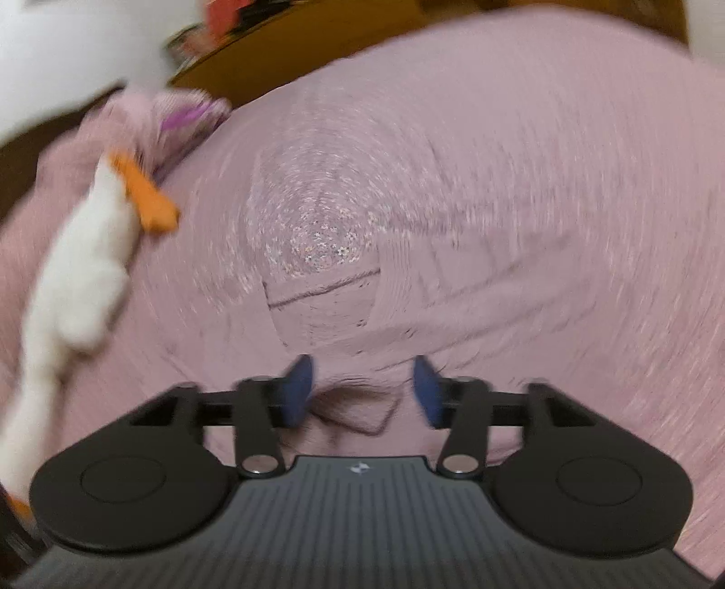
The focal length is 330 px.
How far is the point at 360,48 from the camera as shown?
1827mm

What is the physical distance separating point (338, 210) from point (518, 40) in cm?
78.3

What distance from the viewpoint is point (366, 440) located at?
0.201 metres

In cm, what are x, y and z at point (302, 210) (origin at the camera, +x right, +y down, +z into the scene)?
(-8.7, -10.3, 47.2)

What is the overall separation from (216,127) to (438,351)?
4.802ft

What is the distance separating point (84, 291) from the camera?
0.502 metres

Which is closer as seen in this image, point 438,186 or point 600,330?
point 600,330

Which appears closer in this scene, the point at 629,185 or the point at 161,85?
the point at 629,185

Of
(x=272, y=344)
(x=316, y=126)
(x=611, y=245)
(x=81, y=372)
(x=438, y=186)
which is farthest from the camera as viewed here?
(x=316, y=126)

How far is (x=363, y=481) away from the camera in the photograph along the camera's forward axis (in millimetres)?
52

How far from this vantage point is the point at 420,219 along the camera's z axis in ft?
1.183

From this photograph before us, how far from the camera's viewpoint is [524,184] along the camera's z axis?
0.338m

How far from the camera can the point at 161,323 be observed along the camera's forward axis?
0.444m

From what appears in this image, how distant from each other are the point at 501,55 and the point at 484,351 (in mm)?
757

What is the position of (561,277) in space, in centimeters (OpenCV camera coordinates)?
(16.7, -0.5, 24.9)

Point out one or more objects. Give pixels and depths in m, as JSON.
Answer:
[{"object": "sweater", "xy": [326, 312], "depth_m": 0.327}]

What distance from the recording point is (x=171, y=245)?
2.006 ft

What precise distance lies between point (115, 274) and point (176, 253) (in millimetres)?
162
